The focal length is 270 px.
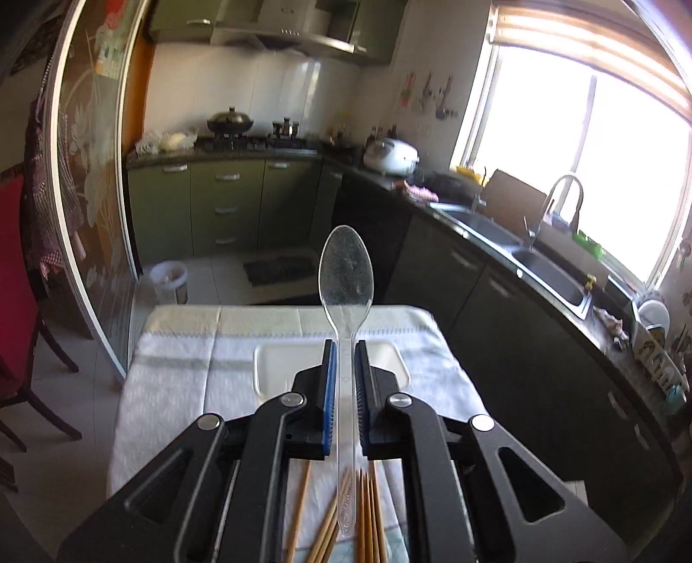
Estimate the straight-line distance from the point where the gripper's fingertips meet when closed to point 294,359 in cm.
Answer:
31.3

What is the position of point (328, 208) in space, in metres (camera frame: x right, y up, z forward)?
(-0.104, 0.490, 1.701)

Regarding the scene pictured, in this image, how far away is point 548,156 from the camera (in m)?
1.006

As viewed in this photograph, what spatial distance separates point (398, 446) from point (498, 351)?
0.951m

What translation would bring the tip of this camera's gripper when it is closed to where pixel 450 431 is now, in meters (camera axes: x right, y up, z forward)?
(0.032, -0.010, -0.064)

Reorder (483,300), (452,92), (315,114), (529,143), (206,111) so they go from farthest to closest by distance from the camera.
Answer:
(315,114) > (206,111) > (452,92) > (529,143) > (483,300)

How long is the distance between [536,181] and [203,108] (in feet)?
7.336

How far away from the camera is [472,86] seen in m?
1.161

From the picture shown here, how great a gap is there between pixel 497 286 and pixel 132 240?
193.2 centimetres

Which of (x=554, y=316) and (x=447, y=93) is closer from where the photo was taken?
(x=554, y=316)

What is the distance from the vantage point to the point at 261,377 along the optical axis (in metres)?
0.377

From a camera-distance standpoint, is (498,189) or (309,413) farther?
(498,189)

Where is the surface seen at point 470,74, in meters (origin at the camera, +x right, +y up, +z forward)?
(0.793, 1.307, 1.138)

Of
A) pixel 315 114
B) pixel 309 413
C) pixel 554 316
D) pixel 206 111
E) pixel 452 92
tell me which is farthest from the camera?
pixel 315 114

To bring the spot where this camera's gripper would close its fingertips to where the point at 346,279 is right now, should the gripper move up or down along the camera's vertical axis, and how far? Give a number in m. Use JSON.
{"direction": "up", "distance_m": 0.037}

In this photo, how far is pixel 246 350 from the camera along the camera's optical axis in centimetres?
41.3

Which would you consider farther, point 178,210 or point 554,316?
point 178,210

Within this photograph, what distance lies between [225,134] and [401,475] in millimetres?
1944

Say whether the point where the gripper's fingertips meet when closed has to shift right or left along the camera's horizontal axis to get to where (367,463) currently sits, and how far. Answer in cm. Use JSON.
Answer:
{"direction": "right", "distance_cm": 3.2}

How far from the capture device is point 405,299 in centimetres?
122.3

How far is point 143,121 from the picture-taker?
3.967 feet

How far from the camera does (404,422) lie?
6.8 cm

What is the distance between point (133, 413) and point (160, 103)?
2033 millimetres

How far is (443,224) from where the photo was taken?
96.9cm

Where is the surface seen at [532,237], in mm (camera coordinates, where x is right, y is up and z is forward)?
(874, 212, 998)

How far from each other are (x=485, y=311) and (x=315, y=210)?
4.549 feet

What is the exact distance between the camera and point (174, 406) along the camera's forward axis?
11.54 inches
